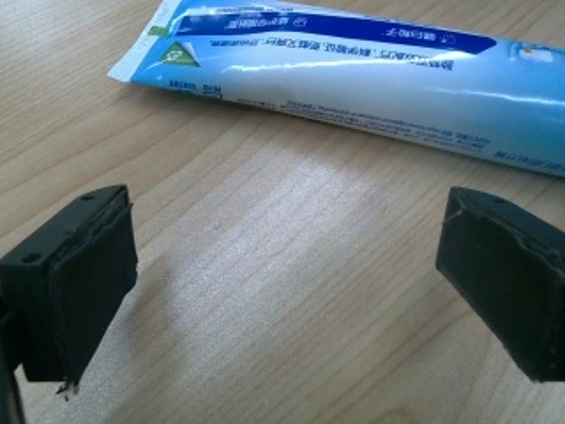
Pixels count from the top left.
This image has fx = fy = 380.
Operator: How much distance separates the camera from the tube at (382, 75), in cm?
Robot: Approx. 12.1 cm.
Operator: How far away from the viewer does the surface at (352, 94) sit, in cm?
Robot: Approx. 12.4 cm.
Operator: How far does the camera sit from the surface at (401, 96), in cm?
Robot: Approx. 12.2 cm.
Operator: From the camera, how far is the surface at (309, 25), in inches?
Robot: Approx. 5.1 in.
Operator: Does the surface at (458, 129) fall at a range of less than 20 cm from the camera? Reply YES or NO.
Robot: YES.
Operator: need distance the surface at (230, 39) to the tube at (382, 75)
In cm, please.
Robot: Approx. 5.4 cm.
